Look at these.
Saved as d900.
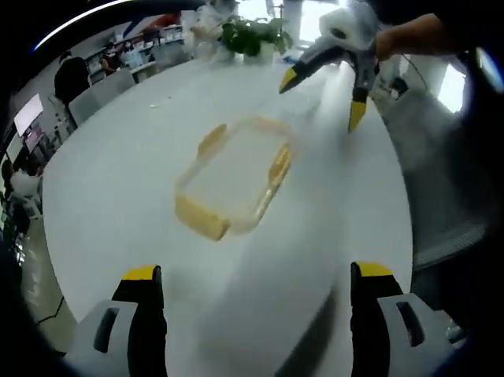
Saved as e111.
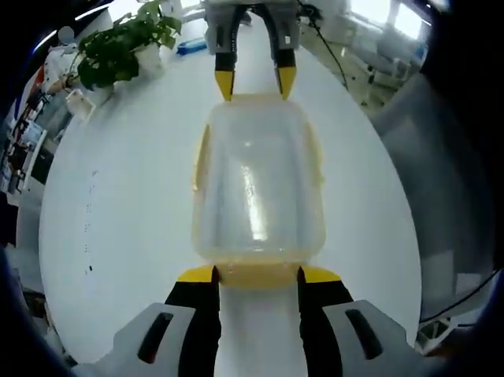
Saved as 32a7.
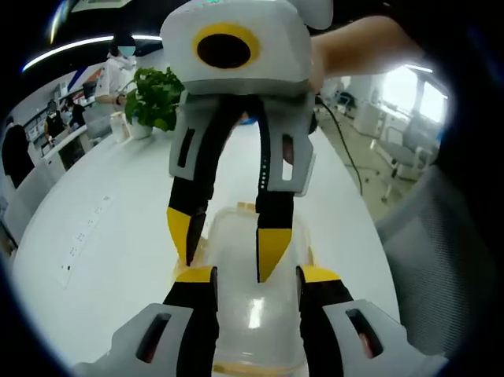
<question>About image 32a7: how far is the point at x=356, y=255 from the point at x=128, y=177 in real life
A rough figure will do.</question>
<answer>Approx. 0.56 m</answer>
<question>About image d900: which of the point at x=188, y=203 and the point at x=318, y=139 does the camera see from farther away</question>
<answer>The point at x=318, y=139</answer>
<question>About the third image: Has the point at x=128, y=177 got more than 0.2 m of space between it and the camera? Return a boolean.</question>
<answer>True</answer>
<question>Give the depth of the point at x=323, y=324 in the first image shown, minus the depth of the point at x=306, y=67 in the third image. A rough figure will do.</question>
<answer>0.04 m</answer>
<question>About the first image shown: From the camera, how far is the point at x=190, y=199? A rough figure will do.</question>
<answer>Approx. 0.18 m</answer>
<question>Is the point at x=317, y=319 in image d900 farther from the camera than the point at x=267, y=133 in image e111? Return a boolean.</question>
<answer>False</answer>
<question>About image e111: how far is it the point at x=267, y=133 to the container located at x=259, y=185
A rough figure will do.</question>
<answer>Approx. 0.08 m</answer>
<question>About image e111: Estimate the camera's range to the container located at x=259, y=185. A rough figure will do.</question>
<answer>Approx. 0.21 m</answer>
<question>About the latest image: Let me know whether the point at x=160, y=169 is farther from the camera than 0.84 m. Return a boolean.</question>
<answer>False</answer>
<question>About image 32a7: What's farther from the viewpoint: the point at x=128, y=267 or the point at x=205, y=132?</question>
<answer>The point at x=128, y=267</answer>
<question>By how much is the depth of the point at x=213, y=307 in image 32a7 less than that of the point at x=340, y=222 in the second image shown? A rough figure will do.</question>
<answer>0.13 m</answer>
